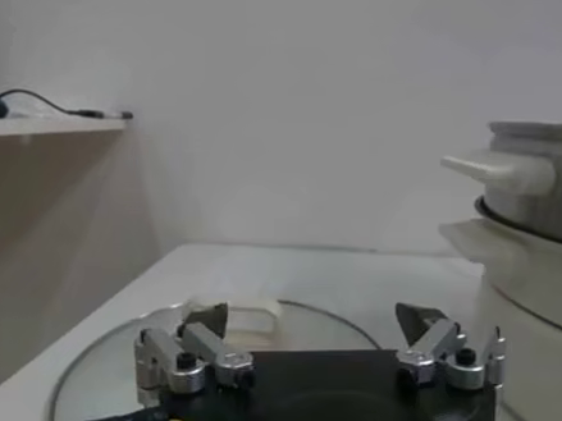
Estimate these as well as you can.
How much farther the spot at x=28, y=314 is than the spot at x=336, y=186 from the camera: 13 cm.
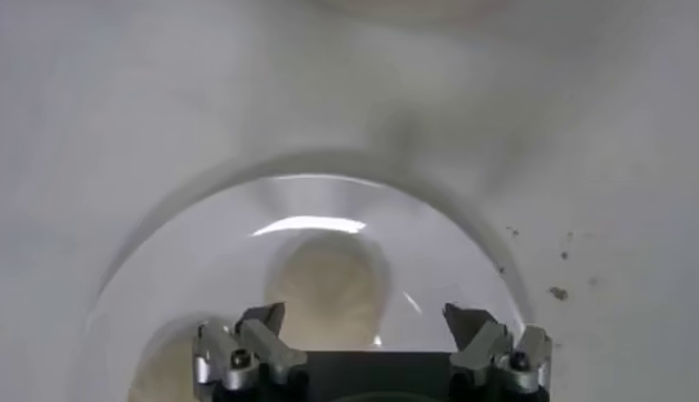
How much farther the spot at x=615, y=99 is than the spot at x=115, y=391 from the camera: 7 cm.
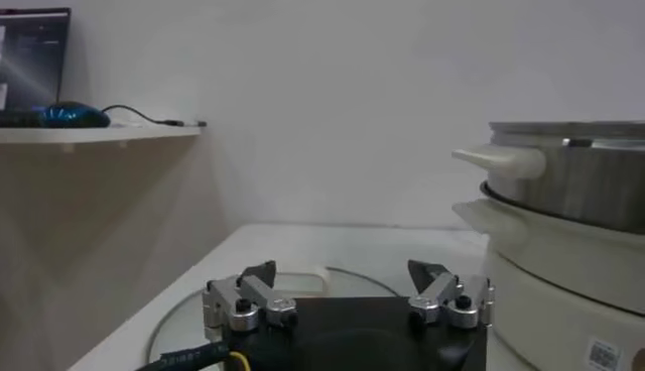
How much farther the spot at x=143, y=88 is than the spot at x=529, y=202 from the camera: 43 cm.
